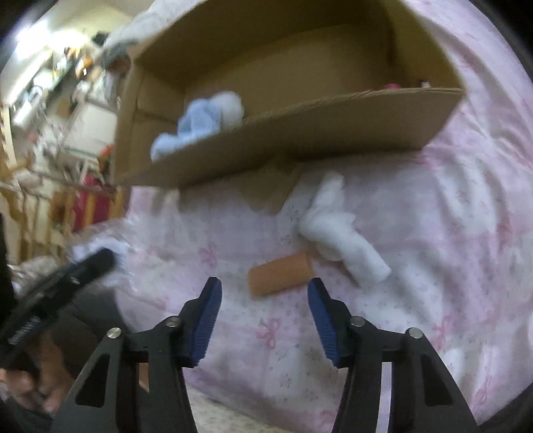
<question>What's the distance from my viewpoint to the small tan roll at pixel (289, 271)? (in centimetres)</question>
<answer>Around 14.3 centimetres.</answer>
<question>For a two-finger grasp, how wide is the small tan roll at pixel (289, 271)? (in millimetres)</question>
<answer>Roughly 23 millimetres.</answer>
